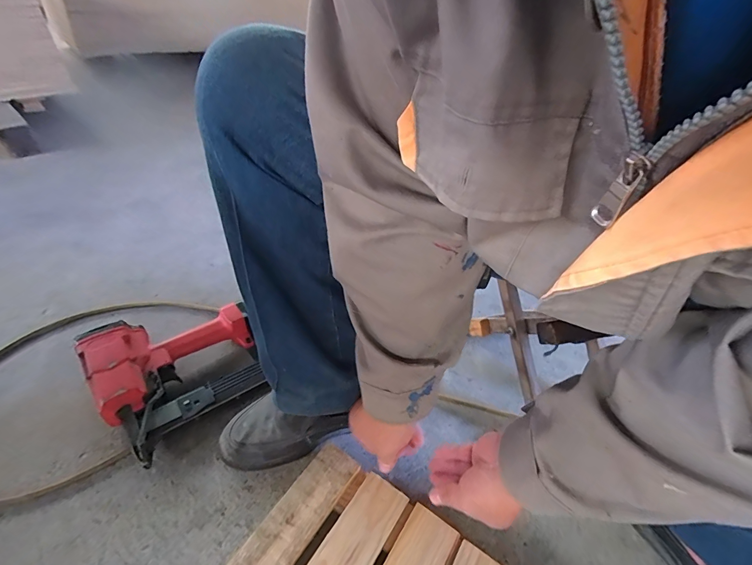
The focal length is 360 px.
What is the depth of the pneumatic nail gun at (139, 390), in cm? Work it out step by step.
Endpoints: (94, 403), (255, 347)
Real size ≈ 27.6 cm
Size in pixels = √((255 - 94)² + (403 - 347)²) = 170 px
Distance from the camera = focal length · real size / size in pixels = 360 · 27.6 / 170 = 58.4 cm
